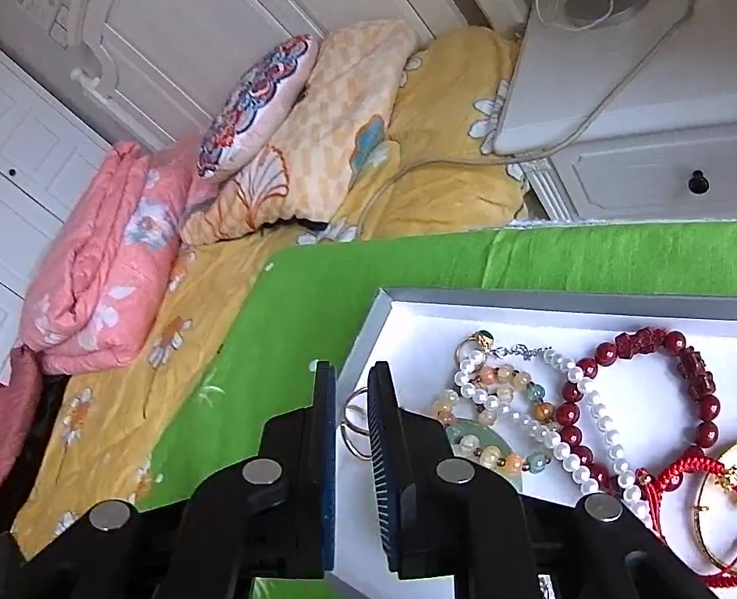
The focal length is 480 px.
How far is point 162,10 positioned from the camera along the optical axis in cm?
101.9

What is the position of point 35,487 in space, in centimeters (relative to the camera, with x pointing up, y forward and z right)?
(-54.3, 101.4, -89.6)

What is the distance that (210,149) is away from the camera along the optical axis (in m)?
0.89

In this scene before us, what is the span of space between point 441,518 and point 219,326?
2.547 ft

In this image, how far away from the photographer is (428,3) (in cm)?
79.0

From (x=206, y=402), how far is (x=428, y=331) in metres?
0.23

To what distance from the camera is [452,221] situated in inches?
24.25

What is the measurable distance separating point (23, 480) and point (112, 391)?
513 millimetres

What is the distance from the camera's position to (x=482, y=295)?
0.25 metres

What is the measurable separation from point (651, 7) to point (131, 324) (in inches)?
45.08

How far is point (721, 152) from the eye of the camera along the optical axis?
0.42 metres

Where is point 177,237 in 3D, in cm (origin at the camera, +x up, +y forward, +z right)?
(15.1, 113.0, -47.7)

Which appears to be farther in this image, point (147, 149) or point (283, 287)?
point (147, 149)

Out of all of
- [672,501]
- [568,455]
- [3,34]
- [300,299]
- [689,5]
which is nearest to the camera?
[672,501]

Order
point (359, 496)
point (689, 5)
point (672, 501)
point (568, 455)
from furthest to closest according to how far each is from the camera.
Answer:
point (689, 5), point (359, 496), point (568, 455), point (672, 501)

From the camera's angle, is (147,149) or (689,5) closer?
(689,5)

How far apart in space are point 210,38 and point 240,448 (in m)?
1.12

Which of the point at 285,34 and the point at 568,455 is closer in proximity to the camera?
the point at 568,455

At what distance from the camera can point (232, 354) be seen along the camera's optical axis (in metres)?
0.43

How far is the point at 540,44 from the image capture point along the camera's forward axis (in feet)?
2.06

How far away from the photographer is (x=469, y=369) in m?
0.26

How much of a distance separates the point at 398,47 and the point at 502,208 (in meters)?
0.43

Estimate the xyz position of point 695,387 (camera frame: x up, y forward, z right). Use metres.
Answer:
(-0.040, 0.168, 0.139)
